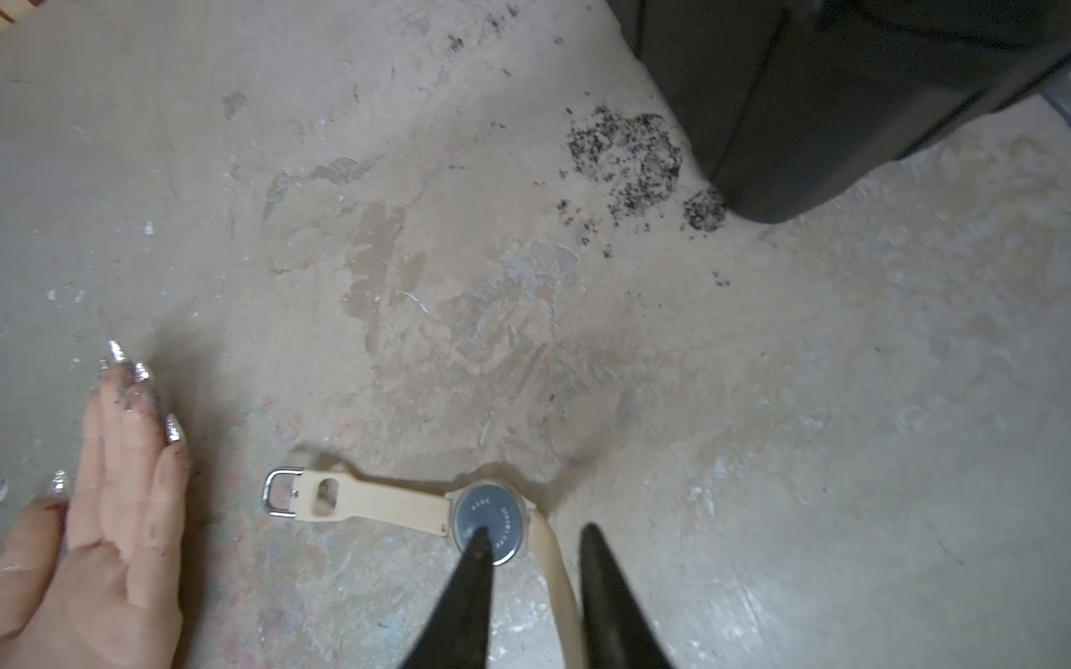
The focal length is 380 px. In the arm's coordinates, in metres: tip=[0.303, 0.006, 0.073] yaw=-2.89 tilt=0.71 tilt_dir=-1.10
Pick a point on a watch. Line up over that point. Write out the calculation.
Watch: at (488, 505)
Where the gripper would land: (562, 499)
Error right in the image: about -0.029 m
Error up in the image: about -0.002 m
Image right, in the arm's axes = (cos(yaw), sin(yaw)) = (cos(-2.89), sin(-2.89)) = (-0.969, -0.249)
Image up, in the arm's axes = (-sin(yaw), cos(yaw)) = (0.249, -0.969)
Move = error right * image right + error up * image up = -0.029 * (-0.969, -0.249) + (-0.002) * (0.249, -0.969) = (0.028, 0.009) m
New position = tip + move = (0.303, 0.006) + (0.028, 0.009) = (0.331, 0.015) m
Length of the move = sqrt(0.028^2 + 0.009^2) = 0.029 m
Lined up before the move (within 0.02 m)? 0.029 >= 0.02, so no
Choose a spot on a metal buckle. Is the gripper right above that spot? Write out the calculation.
Metal buckle: at (284, 470)
Where the gripper would land: (562, 499)
Error right in the image: about -0.122 m
Error up in the image: about 0.009 m
Image right, in the arm's axes = (cos(yaw), sin(yaw)) = (cos(-2.89), sin(-2.89)) = (-0.969, -0.249)
Image up, in the arm's axes = (-sin(yaw), cos(yaw)) = (0.249, -0.969)
Move = error right * image right + error up * image up = -0.122 * (-0.969, -0.249) + 0.009 * (0.249, -0.969) = (0.120, 0.022) m
New position = tip + move = (0.303, 0.006) + (0.120, 0.022) = (0.423, 0.028) m
Length of the move = sqrt(0.120^2 + 0.022^2) = 0.122 m
Lined up (within 0.02 m)? 0.122 >= 0.02, so no
